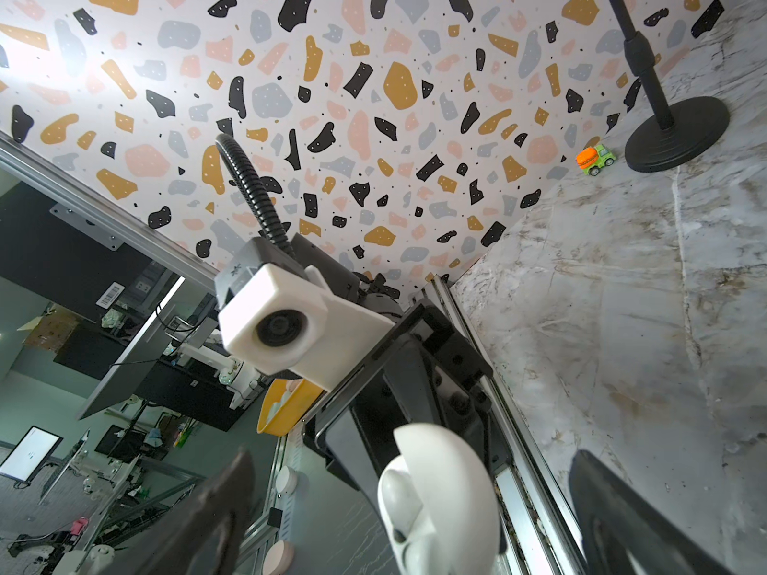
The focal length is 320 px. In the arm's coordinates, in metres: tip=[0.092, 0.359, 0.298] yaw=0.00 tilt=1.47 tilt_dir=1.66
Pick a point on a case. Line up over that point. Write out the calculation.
Case: pixel (446, 497)
Going straight down, the gripper lands at: (416, 473)
Gap right in the picture ≈ 0.008 m
Gap up in the picture ≈ -0.008 m
Picture right, in the arm's axes = (cos(yaw), sin(yaw)) = (cos(0.00), sin(0.00)) = (1.000, 0.000)
Picture up, in the arm's axes = (-sin(yaw), cos(yaw)) = (0.000, 1.000)
Move = gap right × picture right + gap up × picture up = 0.008 × (1.000, 0.000) + (-0.008) × (0.000, 1.000) = (0.008, -0.008) m
Target = tip + move = (0.092, 0.359) + (0.008, -0.008) = (0.100, 0.351) m
Length of the move = √(0.008² + (-0.008)²) = 0.011 m
Lined up to begin with (within 0.02 m)? 0.011 < 0.02, so yes
